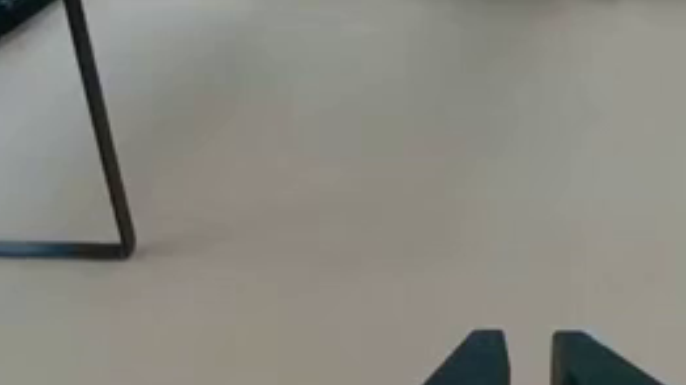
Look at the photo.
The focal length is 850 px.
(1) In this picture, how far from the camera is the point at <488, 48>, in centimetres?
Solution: 59.6 cm
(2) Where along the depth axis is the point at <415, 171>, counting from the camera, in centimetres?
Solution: 44.8 cm
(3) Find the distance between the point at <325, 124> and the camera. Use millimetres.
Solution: 504 mm
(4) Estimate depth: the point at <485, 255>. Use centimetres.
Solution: 37.8 cm
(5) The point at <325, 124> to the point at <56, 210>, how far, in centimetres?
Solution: 15.5 cm
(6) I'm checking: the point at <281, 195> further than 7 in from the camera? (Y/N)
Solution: Y
